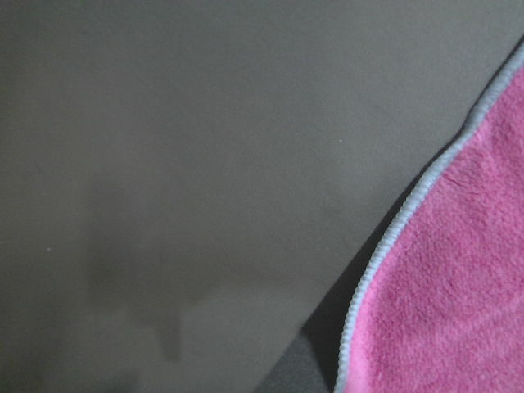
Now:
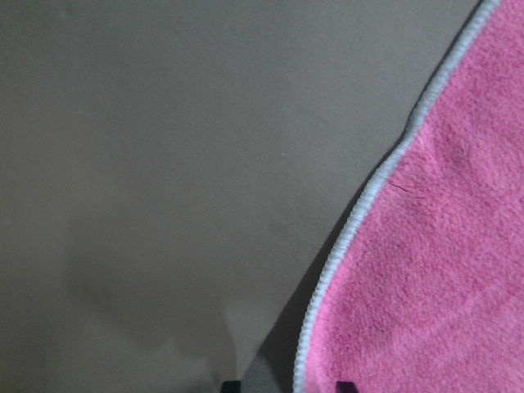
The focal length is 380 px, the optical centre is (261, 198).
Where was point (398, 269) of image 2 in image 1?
[446, 262]
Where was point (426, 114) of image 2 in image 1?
[487, 111]
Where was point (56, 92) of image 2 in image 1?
[129, 66]
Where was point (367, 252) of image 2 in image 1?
[416, 242]
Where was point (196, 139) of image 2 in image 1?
[258, 120]
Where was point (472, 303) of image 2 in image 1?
[518, 302]
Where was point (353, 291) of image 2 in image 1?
[399, 279]
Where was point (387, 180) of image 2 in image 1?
[442, 174]
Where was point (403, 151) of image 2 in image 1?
[460, 147]
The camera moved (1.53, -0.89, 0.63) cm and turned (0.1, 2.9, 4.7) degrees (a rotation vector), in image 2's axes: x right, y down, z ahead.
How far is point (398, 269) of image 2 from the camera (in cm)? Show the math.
Same point in image 1: (446, 262)
Lens distortion: small
With the camera's turn undone = (446, 262) rotated by (-0.1, -2.9, -4.7) degrees = (427, 247)
Disparity in x = 427 - 398 = 29 px
Pixels from centre = 427 - 261 = 166 px
Depth = (focal length * move right - pixels from centre * move ahead) / disparity = (380 * 1.53 - 166 * 0.63) / 29 = (581.4 - 104.58) / 29 = 476.82 / 29 = 16.4 cm
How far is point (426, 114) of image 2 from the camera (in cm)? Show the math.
Same point in image 1: (487, 111)
Lens distortion: small
With the camera's turn undone = (487, 111) rotated by (-0.1, -2.9, -4.7) degrees = (454, 97)
Disparity in x = 454 - 426 = 28 px
Pixels from centre = 454 - 261 = 193 px
Depth = (focal length * move right - pixels from centre * move ahead) / disparity = (380 * 1.53 - 193 * 0.63) / 28 = (581.4 - 121.59) / 28 = 459.81 / 28 = 16.4 cm
